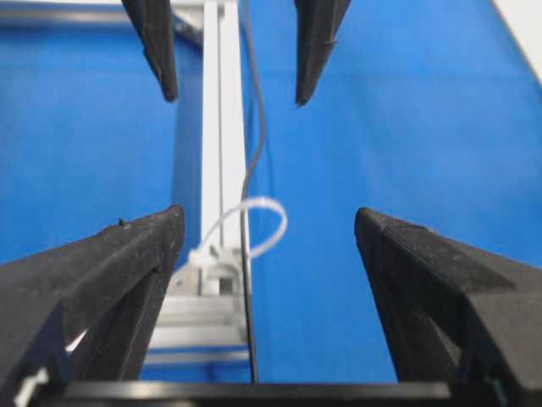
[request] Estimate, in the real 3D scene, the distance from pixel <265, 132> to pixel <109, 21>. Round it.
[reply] ~19 centimetres
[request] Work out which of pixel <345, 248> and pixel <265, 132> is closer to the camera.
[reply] Pixel <345, 248> sits closer.
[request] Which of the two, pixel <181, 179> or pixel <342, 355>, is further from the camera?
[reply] I'd go with pixel <181, 179>.
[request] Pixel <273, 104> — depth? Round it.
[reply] Depth: 46 centimetres.
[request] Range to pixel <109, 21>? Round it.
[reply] Somewhere near 50 centimetres.
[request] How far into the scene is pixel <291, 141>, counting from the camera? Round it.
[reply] Pixel <291, 141> sits about 43 centimetres away.
